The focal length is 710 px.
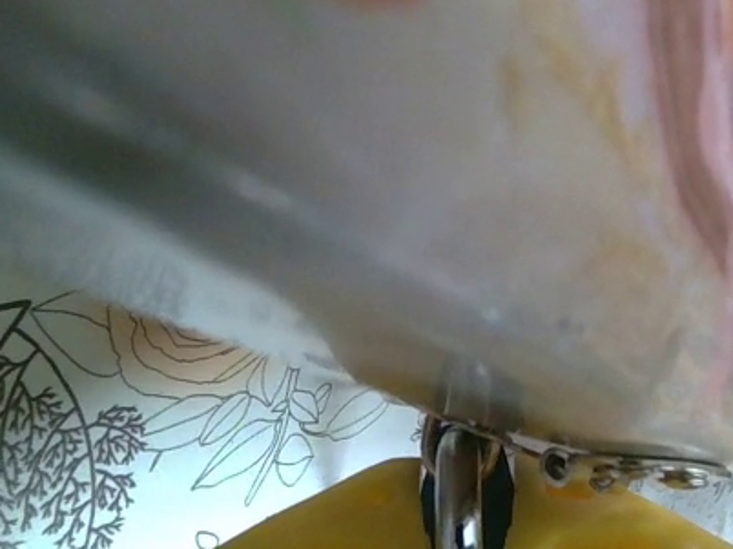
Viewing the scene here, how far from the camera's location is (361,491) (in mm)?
84

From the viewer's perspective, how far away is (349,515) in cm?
7.8

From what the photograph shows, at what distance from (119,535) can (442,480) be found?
0.193ft

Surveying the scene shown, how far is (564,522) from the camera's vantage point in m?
0.073

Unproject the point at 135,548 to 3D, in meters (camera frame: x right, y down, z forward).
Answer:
(-0.035, 0.042, 0.116)

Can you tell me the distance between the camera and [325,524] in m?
0.077

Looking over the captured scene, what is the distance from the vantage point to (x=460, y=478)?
0.078 metres

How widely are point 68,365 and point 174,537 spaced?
0.117 ft

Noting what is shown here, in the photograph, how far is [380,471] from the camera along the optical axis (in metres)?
0.088

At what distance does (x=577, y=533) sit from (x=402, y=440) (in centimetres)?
9.2

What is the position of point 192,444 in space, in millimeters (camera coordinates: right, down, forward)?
(-28, 27, 121)

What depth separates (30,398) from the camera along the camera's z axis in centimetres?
10.1

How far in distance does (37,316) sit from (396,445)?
85 millimetres

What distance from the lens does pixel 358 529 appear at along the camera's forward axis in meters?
0.075

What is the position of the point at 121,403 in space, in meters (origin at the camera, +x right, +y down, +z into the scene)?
(-0.036, 0.019, 0.111)

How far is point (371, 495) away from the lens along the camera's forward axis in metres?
0.083
